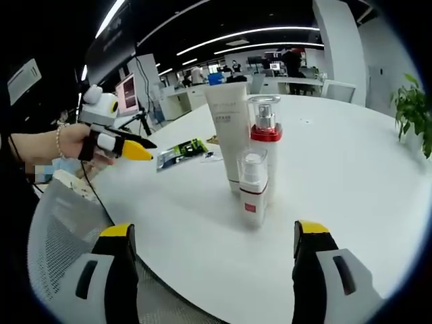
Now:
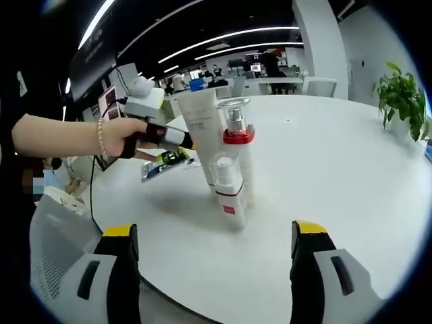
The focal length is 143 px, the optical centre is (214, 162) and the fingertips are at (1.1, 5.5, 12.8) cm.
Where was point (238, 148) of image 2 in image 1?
[265, 145]
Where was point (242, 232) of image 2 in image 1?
[259, 231]
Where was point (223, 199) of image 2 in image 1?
[246, 196]
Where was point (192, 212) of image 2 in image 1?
[208, 207]
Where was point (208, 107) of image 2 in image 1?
[237, 101]
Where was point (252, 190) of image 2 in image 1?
[274, 190]
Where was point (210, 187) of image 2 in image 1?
[231, 183]
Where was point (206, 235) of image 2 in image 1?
[220, 231]
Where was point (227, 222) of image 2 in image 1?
[245, 220]
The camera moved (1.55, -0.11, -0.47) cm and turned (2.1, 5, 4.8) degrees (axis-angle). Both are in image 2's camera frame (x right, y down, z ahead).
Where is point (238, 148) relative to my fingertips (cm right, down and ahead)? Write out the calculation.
Match in image 1: (265, 145)
Lens distortion: too large to triangulate
Depth by eye ~ 17.1 cm
Right of the camera = (x - centre x) * depth / focal length = (238 - 214) * 17.1 / 143 = 2.9 cm
Down from the camera = (y - centre y) * depth / focal length = (148 - 162) * 17.1 / 143 = -1.7 cm
From the fingertips = (right, down, depth) - fingertips = (2.9, -1.7, 17.1) - (1.1, 5.5, 12.8) = (1.8, -7.2, 4.3) cm
Is that point where the fingertips would close? no
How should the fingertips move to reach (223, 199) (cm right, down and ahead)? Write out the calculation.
Match in image 1: (246, 196)
Lens distortion: too large to triangulate
Depth by eye ~ 16.4 cm
Right of the camera ~ 1.1 cm
Down from the camera ~ 4.4 cm
From the fingertips = (right, down, depth) - fingertips = (1.1, 4.4, 16.4) - (1.1, 5.5, 12.8) = (0.0, -1.1, 3.6) cm
Is that point where the fingertips would close? no
